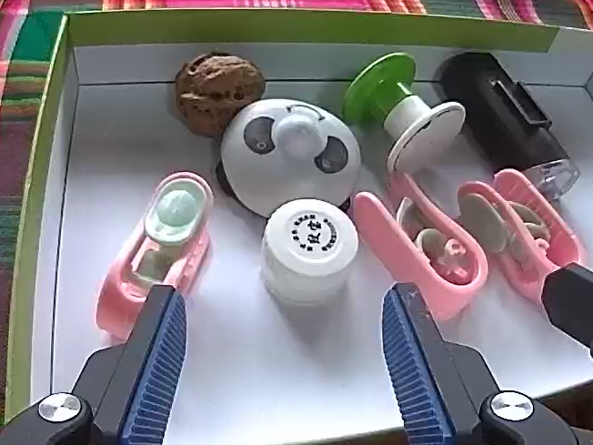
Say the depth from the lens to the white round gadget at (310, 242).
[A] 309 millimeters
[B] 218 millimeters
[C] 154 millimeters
C
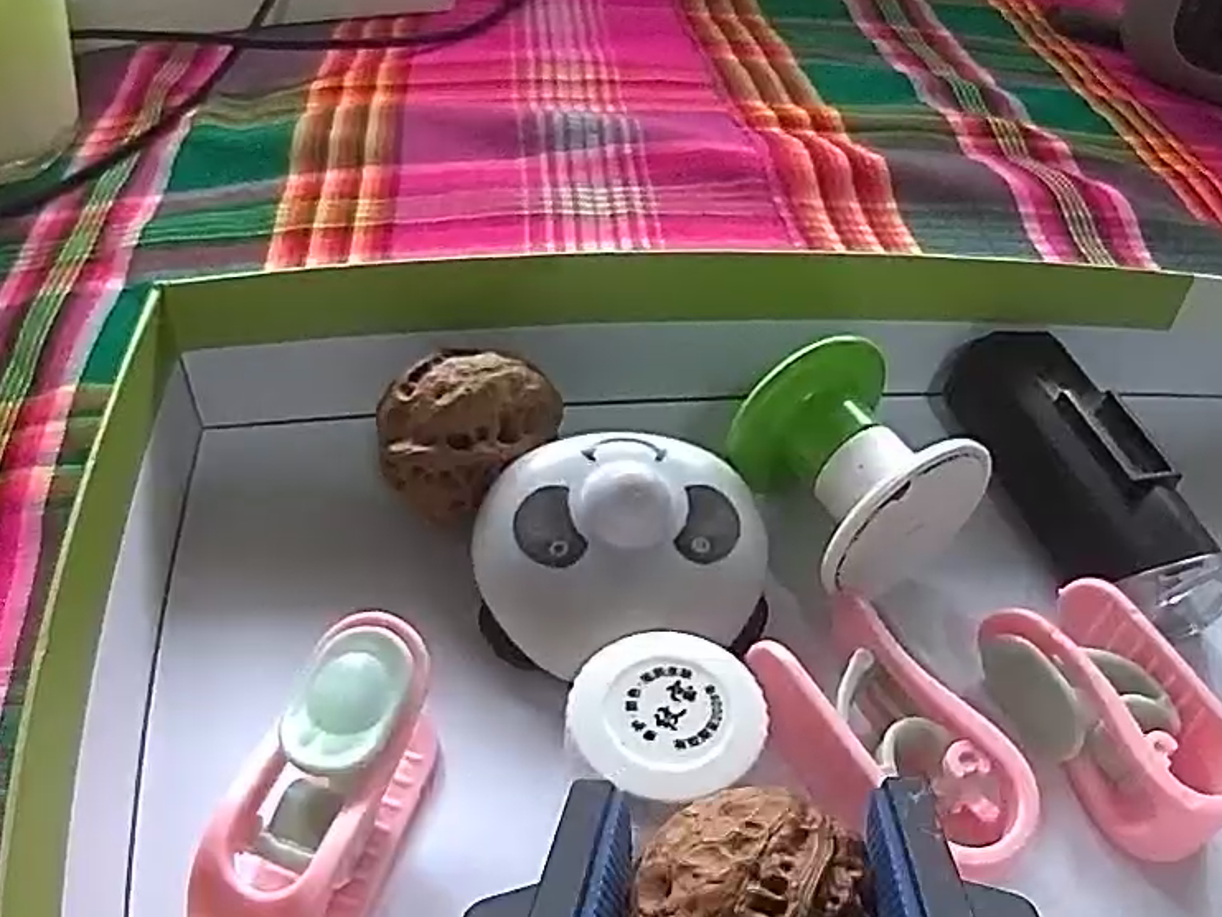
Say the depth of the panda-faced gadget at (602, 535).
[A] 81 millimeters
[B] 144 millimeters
B
